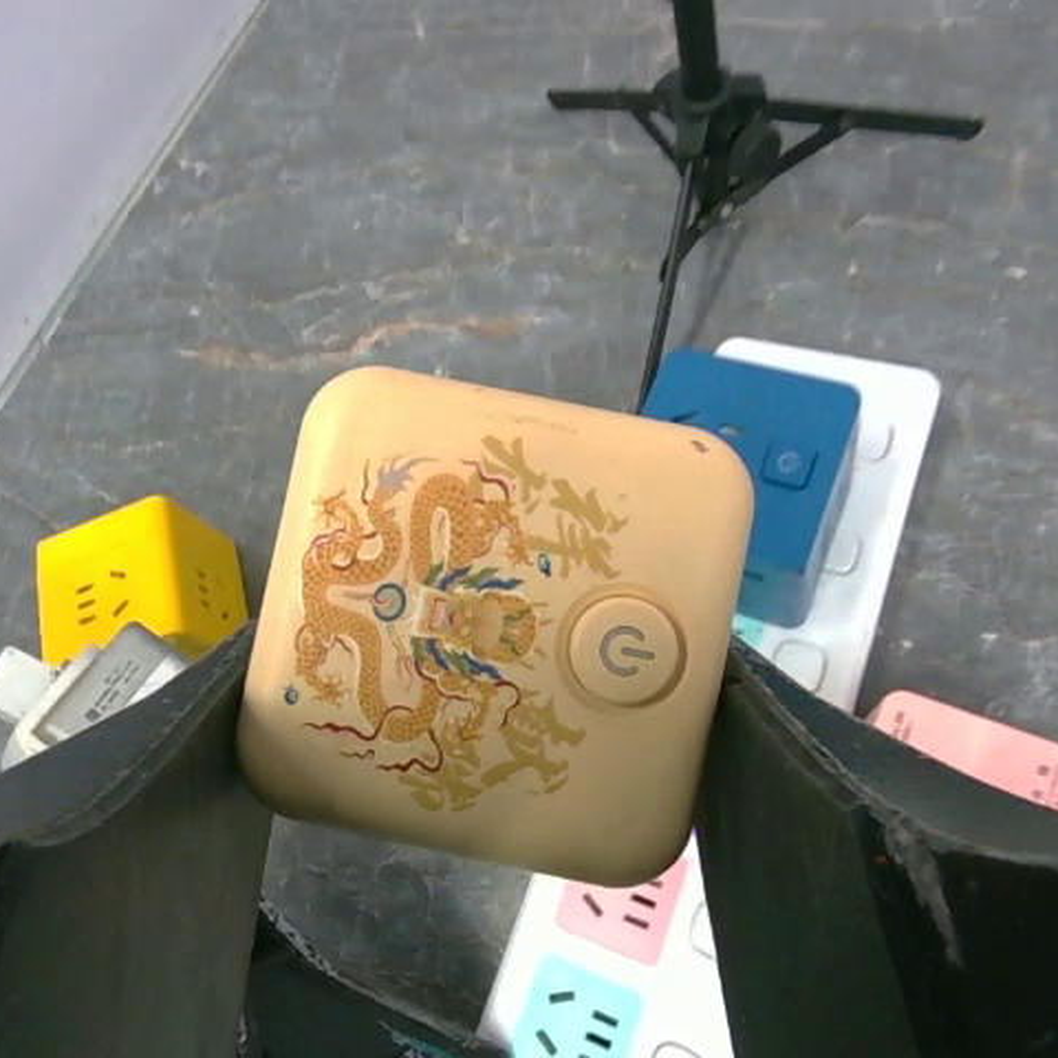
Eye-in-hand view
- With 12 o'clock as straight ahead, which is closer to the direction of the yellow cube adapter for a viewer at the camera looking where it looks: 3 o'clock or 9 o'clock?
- 9 o'clock.
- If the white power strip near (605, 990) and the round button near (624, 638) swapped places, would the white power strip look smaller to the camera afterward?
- No.
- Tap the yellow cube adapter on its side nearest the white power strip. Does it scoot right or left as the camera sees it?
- Left.
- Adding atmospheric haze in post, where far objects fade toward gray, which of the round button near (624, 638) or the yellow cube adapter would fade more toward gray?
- The yellow cube adapter.
